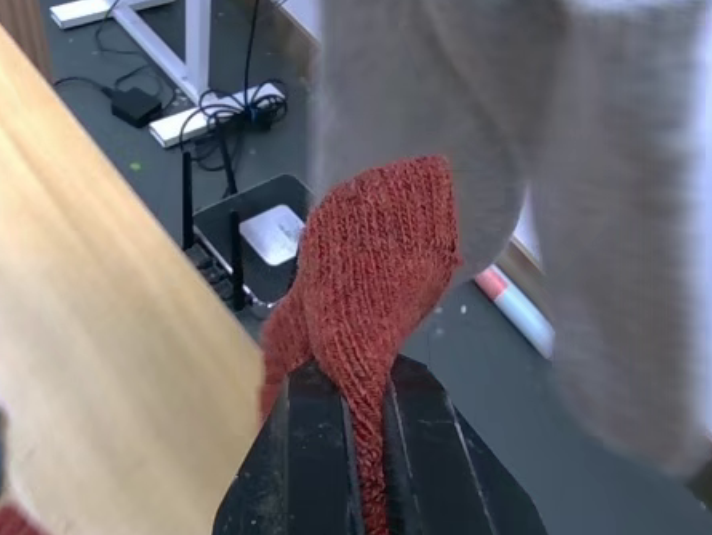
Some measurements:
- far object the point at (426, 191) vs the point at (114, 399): the point at (114, 399)
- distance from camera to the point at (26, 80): 327 millimetres
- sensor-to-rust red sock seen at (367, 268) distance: 94 millimetres
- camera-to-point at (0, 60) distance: 336 millimetres
